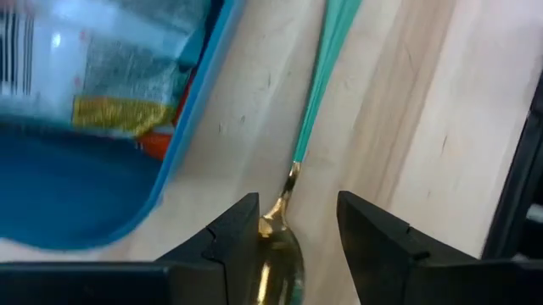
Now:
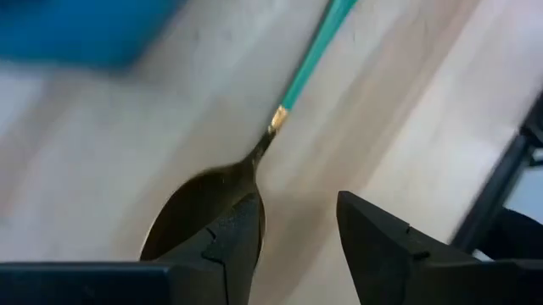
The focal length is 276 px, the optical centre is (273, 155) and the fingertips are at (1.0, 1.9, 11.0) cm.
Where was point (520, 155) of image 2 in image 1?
[539, 136]
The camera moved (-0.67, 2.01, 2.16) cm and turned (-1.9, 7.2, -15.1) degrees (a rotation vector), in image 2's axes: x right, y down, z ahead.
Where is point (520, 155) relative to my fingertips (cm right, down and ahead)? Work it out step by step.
Same point in image 1: (539, 136)
Lens distortion: small
Corrected for the turn = (539, 136) rotated by (1.9, -7.2, 15.1) degrees = (477, 188)
Disparity in x = 477 - 520 = -43 px
Pixels from centre = 477 - 273 = 204 px
Depth = (focal length · move right - pixels from centre · move ahead) / disparity = (276 · (-0.67) - 204 · 2.16) / (-43) = (-184.92 - 440.64) / (-43) = -625.56 / (-43) = 14.5 cm
Right of the camera = (x - centre x) · depth / focal length = (520 - 273) · 14.5 / 276 = 13.0 cm
Down from the camera = (y - centre y) · depth / focal length = (155 - 155) · 14.5 / 276 = 0.0 cm
Offset = (right, down, depth) - fingertips = (13.0, 0.0, 14.5) - (1.0, 1.9, 11.0) = (12.0, -1.9, 3.5) cm
Would the fingertips close on that exact spot? no
